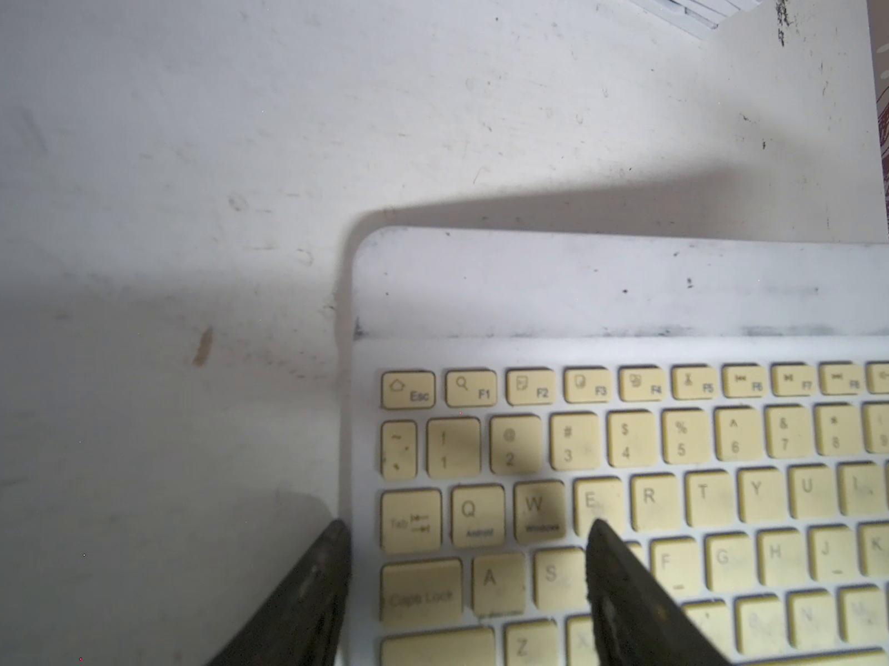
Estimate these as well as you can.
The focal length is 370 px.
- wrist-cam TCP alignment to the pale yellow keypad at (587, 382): 3.2 centimetres right / 3.1 centimetres up
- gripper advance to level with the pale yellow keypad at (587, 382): 2.0 centimetres
